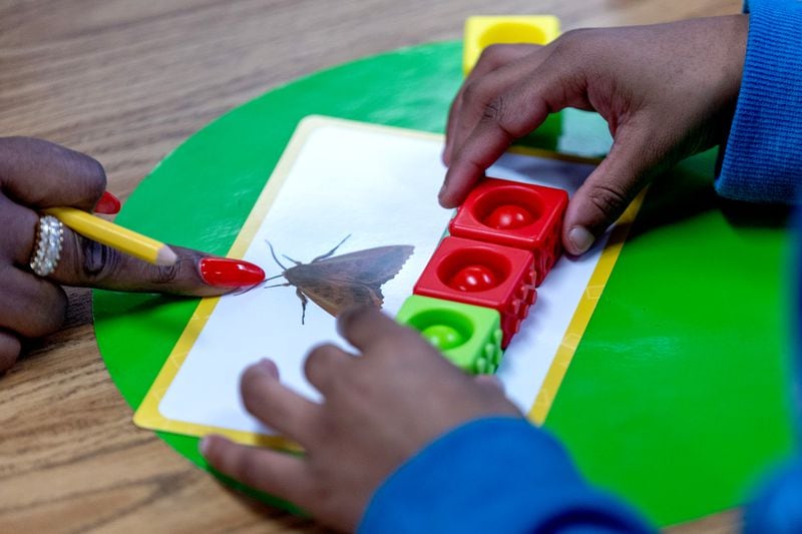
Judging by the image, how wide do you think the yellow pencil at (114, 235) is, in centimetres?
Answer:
About 0.6 cm across.
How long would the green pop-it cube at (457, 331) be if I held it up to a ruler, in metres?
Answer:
Roughly 0.030 m at its longest.
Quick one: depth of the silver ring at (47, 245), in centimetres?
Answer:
I'd say 43.1 cm.
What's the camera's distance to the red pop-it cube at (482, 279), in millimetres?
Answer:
Estimated at 431 mm.
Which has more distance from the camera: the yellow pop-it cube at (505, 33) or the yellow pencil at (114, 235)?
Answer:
The yellow pop-it cube is the more distant one.
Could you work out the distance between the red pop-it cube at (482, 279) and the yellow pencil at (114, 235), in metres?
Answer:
It's about 0.105 m.
